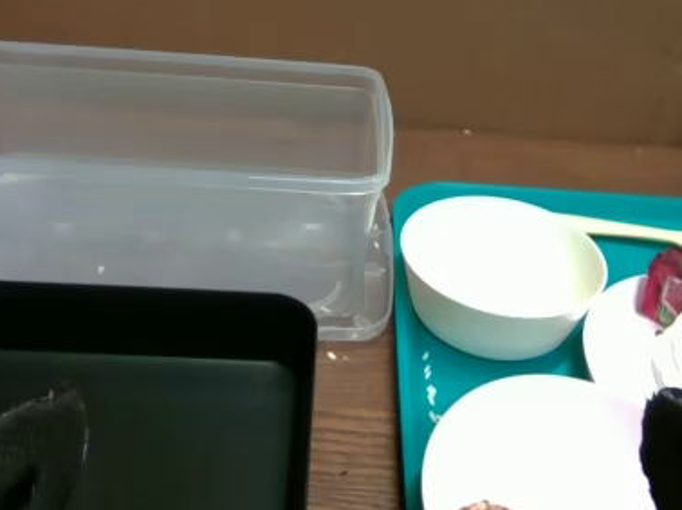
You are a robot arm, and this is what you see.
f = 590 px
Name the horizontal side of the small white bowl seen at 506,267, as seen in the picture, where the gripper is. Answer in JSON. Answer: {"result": "left"}
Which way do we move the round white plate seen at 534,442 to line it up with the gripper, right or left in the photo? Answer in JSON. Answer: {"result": "left"}
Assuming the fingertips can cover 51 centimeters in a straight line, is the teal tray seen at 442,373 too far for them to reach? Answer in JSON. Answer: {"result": false}
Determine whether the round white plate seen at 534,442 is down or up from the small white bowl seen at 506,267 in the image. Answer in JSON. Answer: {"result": "down"}
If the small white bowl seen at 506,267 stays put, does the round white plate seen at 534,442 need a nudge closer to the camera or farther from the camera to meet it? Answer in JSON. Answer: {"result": "farther"}
